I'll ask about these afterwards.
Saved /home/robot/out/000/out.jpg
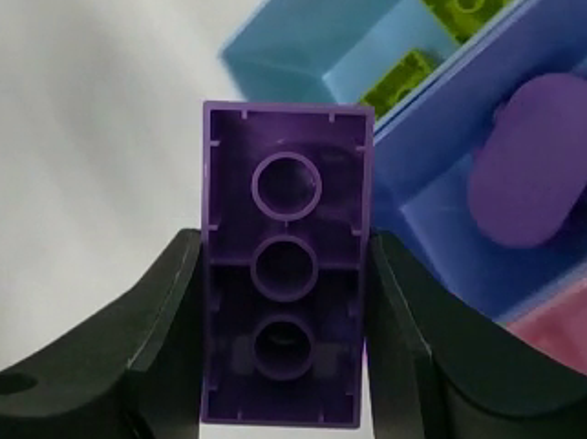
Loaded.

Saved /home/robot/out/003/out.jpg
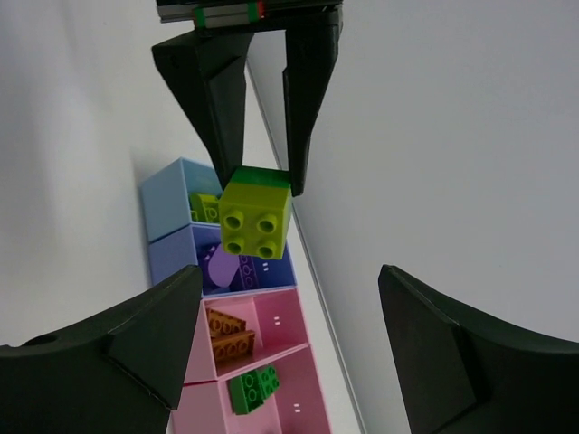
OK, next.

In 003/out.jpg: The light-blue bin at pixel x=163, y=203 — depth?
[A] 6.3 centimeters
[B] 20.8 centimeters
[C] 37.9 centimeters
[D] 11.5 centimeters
C
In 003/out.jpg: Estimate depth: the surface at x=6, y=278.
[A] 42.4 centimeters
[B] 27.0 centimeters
B
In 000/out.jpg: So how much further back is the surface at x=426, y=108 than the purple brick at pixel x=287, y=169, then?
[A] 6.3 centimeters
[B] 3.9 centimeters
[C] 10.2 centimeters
C
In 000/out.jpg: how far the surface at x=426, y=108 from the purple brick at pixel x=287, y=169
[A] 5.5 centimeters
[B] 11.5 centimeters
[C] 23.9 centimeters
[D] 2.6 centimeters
B
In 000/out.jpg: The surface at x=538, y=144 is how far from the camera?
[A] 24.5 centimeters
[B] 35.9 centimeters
A
